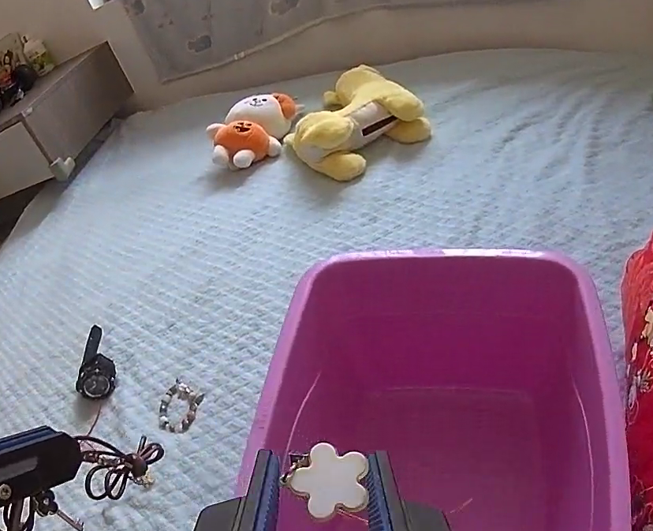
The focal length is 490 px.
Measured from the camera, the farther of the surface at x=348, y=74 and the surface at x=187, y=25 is the surface at x=187, y=25.
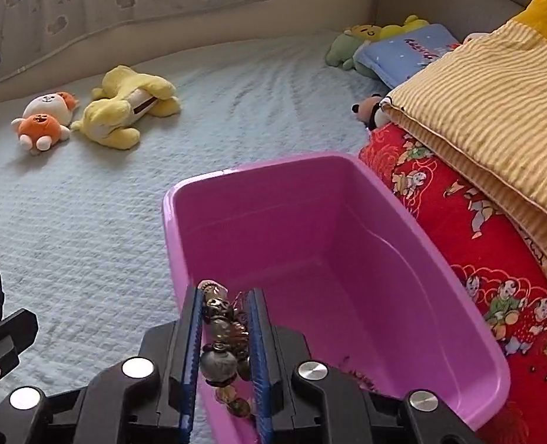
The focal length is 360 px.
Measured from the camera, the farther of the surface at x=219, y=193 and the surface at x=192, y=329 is the surface at x=219, y=193.
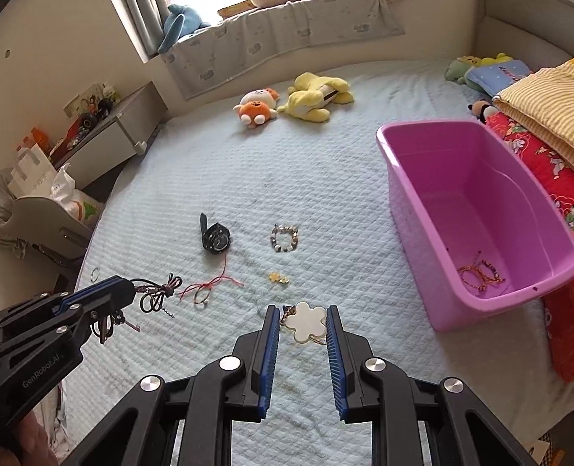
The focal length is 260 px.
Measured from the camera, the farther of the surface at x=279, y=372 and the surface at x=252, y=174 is the surface at x=252, y=174.
